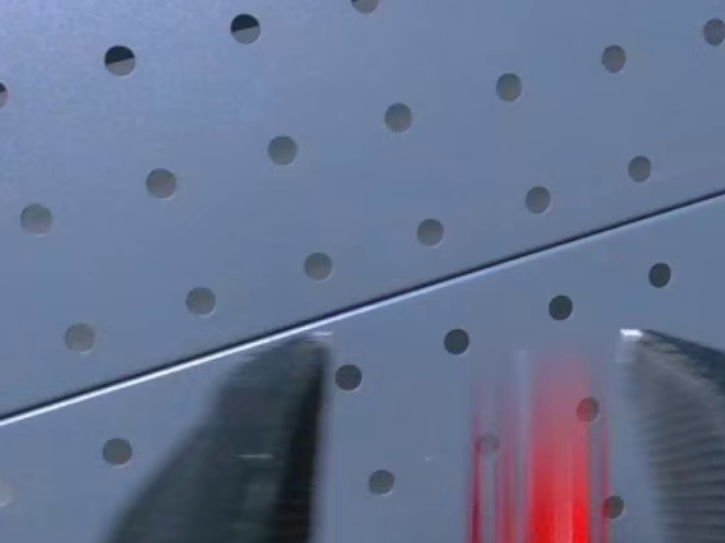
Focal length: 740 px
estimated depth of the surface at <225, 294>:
0.171 meters
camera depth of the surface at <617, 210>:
0.177 meters
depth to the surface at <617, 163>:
0.176 meters
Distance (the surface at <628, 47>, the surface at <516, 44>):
0.028 meters
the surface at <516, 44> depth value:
0.171 meters
